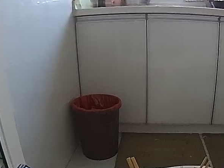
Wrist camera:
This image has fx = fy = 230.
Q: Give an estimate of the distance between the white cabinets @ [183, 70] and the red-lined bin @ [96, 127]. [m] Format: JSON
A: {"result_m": 0.57}
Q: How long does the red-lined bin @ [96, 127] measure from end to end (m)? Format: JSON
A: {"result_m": 0.37}
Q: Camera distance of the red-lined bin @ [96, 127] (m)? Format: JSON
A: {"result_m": 1.14}
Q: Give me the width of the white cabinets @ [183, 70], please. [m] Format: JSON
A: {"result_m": 0.39}
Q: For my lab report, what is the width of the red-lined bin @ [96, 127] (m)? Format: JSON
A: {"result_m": 0.24}
